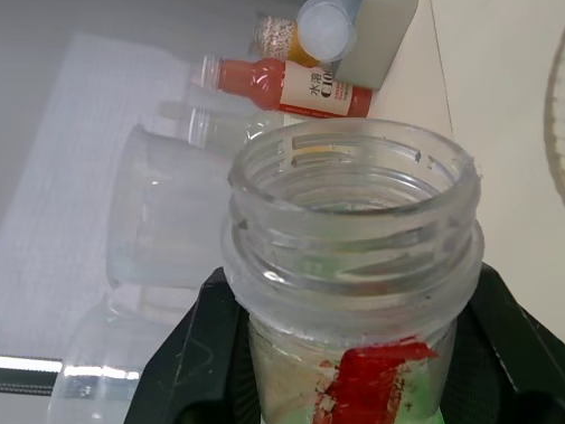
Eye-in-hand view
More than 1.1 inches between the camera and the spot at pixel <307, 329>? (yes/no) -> Yes
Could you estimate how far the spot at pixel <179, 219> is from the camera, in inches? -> About 17.6 inches.
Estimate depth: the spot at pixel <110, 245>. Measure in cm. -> 42.7 centimeters from the camera.
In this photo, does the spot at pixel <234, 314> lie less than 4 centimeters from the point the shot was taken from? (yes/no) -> No
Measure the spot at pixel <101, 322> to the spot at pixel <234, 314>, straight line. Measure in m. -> Estimated: 0.381 meters.
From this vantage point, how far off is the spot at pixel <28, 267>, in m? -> 0.644 meters from the camera.
